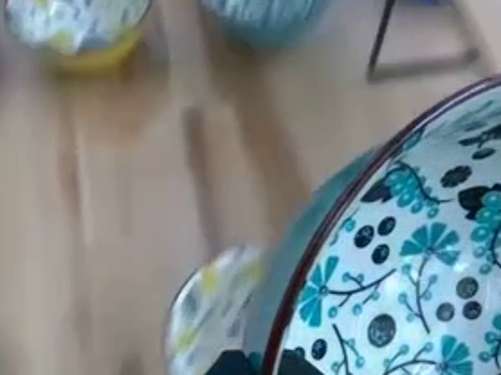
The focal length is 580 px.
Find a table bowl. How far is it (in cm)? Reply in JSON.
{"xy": [78, 4], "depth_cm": 52.1}
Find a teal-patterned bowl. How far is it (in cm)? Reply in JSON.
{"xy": [494, 287], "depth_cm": 16.1}
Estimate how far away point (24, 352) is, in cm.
40.6
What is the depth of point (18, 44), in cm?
53.2
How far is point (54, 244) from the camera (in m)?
0.442
